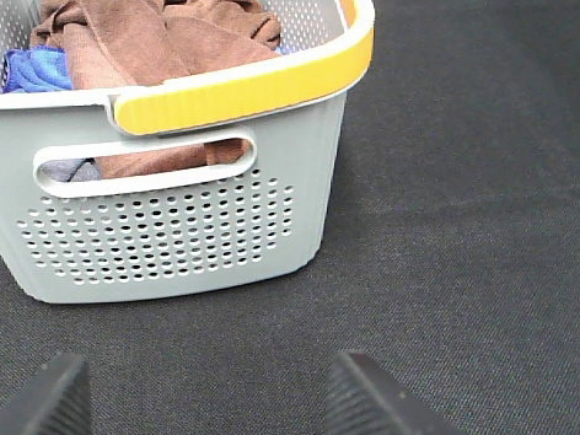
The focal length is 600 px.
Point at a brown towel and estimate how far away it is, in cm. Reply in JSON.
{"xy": [127, 31], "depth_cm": 50.6}
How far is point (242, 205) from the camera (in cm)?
37.0
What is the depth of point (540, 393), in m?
0.378
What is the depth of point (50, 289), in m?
0.421
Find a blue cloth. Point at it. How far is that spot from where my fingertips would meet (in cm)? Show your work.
Where the fingertips would meet: at (205, 396), depth ~ 12.1 cm
Blue cloth: at (37, 70), depth ~ 50.2 cm
Ahead = object depth - fingertip depth = 50.2 - 12.1 = 38.1 cm
Right of the fingertips ~ -13.8 cm
Down from the fingertips ~ -16.9 cm
Straight-line distance = sqrt(ahead**2 + right**2 + down**2) = sqrt(38.1**2 + (-13.8)**2 + (-16.9)**2) = 43.9 cm
